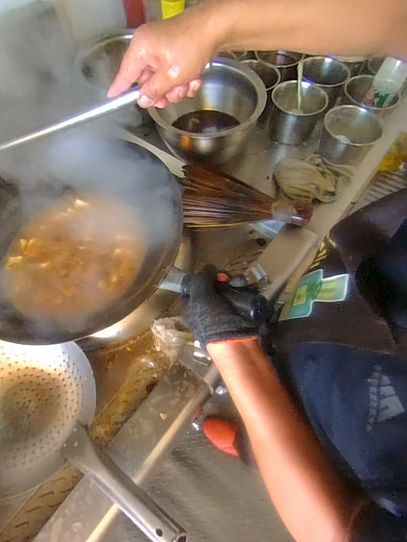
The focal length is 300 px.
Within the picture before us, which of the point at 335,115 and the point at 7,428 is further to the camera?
the point at 335,115

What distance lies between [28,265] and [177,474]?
3.333 feet

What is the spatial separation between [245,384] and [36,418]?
438 millimetres

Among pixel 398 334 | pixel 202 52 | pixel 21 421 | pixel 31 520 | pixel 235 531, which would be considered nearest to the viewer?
pixel 398 334

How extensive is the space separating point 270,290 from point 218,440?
0.837 meters

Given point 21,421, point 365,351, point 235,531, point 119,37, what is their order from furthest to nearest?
point 235,531 → point 119,37 → point 21,421 → point 365,351

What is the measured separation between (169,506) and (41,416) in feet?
2.669

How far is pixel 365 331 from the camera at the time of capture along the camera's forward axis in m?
0.255

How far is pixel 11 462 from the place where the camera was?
0.500m

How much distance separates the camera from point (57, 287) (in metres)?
0.517

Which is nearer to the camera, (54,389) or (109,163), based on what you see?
(109,163)

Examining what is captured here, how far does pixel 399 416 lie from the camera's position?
0.210m

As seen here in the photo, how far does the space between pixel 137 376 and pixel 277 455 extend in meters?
0.342

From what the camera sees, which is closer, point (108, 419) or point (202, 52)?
point (202, 52)

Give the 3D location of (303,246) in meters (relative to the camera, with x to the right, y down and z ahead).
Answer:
(0.225, -0.054, 0.673)

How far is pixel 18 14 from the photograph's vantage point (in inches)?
27.02

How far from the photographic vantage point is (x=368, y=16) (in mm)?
314

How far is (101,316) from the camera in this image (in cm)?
44.6

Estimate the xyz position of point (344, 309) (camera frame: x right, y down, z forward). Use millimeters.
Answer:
(135, 37, 288)

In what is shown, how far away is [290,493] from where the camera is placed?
0.960ft

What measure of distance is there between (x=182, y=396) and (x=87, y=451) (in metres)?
0.169

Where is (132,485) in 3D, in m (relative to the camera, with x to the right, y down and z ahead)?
(-0.098, 0.297, 0.414)

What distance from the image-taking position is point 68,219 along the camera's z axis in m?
0.588
